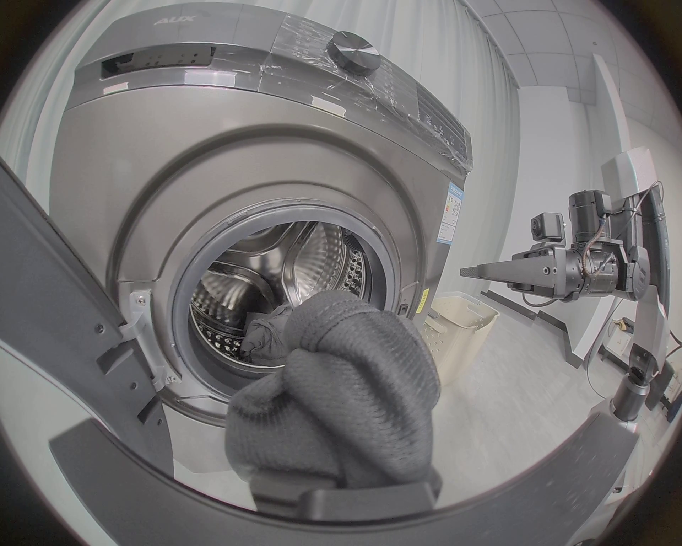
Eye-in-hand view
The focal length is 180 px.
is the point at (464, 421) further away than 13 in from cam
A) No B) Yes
B) Yes
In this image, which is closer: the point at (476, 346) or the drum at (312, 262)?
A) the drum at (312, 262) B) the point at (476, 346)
A) the drum at (312, 262)
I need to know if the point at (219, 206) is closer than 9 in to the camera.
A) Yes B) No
A) Yes
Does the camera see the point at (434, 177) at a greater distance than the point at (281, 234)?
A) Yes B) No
B) No
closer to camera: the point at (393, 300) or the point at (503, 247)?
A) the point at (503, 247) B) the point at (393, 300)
B) the point at (393, 300)
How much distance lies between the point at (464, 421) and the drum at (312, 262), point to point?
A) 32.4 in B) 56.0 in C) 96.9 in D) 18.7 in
A) 32.4 in
